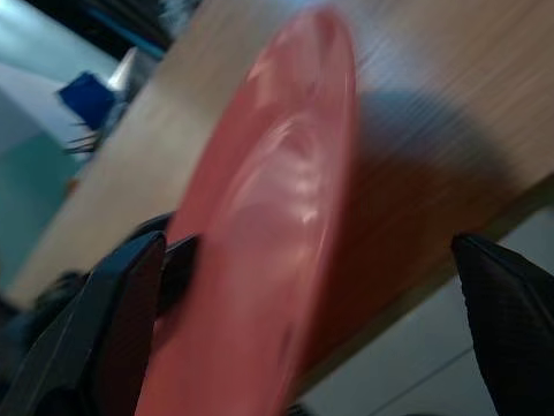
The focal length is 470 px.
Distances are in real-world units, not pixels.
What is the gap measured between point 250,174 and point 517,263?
0.435 ft

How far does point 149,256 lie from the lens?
9.6cm

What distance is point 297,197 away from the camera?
0.505 feet

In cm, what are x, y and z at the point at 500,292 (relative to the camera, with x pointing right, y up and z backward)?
(4.1, -1.5, -8.9)

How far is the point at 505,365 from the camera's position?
0.289ft

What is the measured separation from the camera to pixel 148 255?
9.6 cm

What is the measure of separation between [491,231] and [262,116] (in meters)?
0.12

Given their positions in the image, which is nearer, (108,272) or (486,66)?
(108,272)

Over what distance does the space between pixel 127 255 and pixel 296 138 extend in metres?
0.10

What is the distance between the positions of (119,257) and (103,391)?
28mm

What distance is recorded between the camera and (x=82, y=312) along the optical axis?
0.08 metres

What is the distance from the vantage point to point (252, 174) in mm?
203

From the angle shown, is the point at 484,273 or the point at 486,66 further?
the point at 486,66

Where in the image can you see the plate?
(271, 216)

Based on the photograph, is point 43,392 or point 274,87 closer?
point 43,392

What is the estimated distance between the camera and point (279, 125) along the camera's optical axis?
7.82 inches

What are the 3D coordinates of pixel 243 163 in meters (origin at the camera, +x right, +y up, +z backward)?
(-0.016, 0.021, -0.221)

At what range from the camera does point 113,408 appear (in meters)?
0.07
